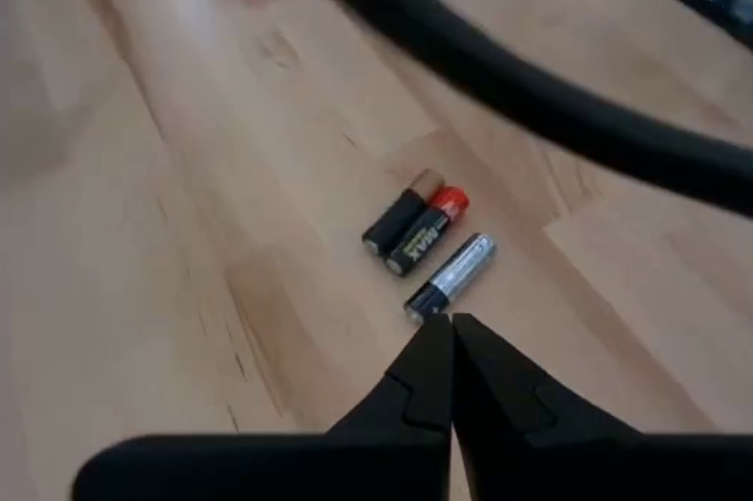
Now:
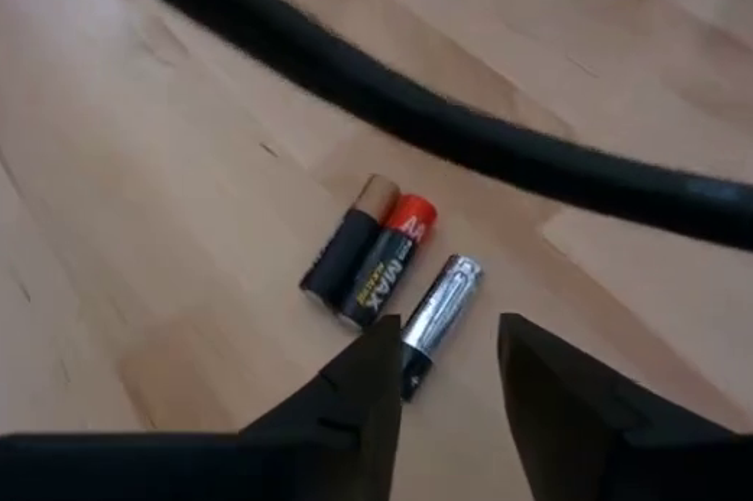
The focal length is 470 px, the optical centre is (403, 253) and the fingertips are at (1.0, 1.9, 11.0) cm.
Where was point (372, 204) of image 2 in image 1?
[423, 188]
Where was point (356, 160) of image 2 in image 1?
[414, 157]
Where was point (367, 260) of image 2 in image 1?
[414, 225]
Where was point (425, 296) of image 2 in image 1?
[452, 256]
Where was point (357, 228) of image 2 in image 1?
[410, 203]
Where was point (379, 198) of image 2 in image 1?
[429, 185]
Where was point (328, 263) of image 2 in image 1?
[385, 224]
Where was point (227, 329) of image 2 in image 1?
[306, 260]
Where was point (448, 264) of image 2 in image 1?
[472, 238]
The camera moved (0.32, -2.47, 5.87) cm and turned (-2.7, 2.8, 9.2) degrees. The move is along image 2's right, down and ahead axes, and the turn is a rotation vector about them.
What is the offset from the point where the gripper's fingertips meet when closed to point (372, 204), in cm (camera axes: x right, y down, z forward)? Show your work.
Same point in image 1: (423, 188)
Lens distortion: small
Corrected for the turn = (423, 188) rotated by (2.7, -2.8, -9.2) degrees = (388, 165)
Parallax in y = 165 - 204 = -39 px
Pixels from centre = 165 - 253 = -88 px
Depth = (focal length · move down - pixels from centre · move ahead) / parallax = (470 · (-2.47) - (-88) · 5.87) / (-39) = (-1160.9 - (-516.56)) / (-39) = -644.34 / (-39) = 16.5 cm
Right of the camera = (x - centre x) · depth / focal length = (372 - 403) · 16.5 / 470 = -1.1 cm
Down from the camera = (y - centre y) · depth / focal length = (204 - 253) · 16.5 / 470 = -1.7 cm
Offset = (right, down, depth) - fingertips = (-1.1, -1.7, 16.5) - (1.0, 1.9, 11.0) = (-2.1, -3.6, 5.5) cm
Is that point where the fingertips would close? no
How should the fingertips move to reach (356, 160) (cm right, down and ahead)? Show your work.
Same point in image 1: (414, 157)
Lens distortion: small
Corrected for the turn = (414, 157) rotated by (2.7, -2.8, -9.2) degrees = (374, 135)
Parallax in y = 135 - 160 = -25 px
Pixels from centre = 135 - 253 = -118 px
Depth = (focal length · move down - pixels from centre · move ahead) / parallax = (470 · (-2.47) - (-118) · 5.87) / (-25) = (-1160.9 - (-692.66)) / (-25) = -468.24 / (-25) = 18.7 cm
Right of the camera = (x - centre x) · depth / focal length = (356 - 403) · 18.7 / 470 = -1.9 cm
Down from the camera = (y - centre y) · depth / focal length = (160 - 253) · 18.7 / 470 = -3.7 cm
Offset = (right, down, depth) - fingertips = (-1.9, -3.7, 18.7) - (1.0, 1.9, 11.0) = (-2.9, -5.6, 7.7) cm
Is that point where the fingertips would close? no
